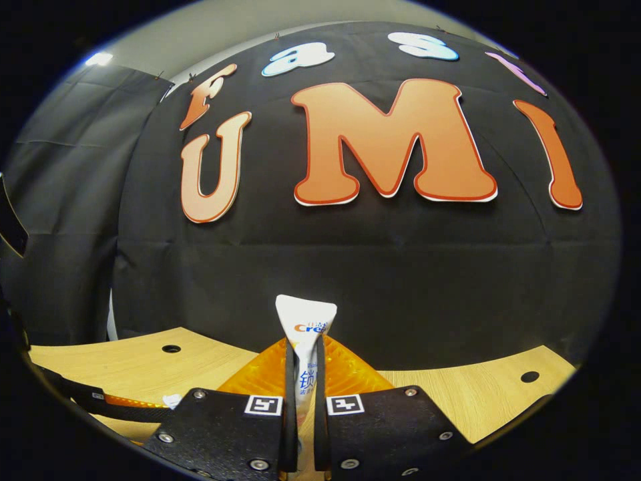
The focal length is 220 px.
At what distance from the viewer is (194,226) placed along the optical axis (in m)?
0.489

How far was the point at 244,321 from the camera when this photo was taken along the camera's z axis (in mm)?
436

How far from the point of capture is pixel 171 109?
20.43 inches

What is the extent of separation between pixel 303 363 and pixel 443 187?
1.088 feet

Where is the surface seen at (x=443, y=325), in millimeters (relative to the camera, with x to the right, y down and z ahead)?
(224, 167, 307)

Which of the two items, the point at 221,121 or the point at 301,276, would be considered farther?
the point at 221,121

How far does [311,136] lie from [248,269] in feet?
1.095

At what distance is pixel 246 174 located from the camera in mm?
424

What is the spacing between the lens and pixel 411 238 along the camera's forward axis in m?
0.323

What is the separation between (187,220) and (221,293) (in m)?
0.245

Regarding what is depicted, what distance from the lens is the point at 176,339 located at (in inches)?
16.55

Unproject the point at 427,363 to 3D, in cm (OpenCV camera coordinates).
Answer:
(21.9, 26.9, 31.6)

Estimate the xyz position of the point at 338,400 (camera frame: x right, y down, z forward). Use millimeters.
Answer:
(9, 74, 64)

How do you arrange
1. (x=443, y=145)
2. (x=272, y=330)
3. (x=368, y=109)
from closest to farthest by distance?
(x=443, y=145) < (x=368, y=109) < (x=272, y=330)

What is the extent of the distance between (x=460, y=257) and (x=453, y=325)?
14.0 cm

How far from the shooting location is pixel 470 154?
26.7 cm

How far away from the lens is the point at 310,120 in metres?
0.361

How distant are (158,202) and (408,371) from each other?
2.765 feet

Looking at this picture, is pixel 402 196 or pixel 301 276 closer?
pixel 402 196

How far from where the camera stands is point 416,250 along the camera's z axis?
0.321 m

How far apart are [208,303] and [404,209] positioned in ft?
1.681

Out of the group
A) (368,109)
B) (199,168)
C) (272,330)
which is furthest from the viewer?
(199,168)

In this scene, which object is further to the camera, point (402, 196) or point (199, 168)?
point (199, 168)
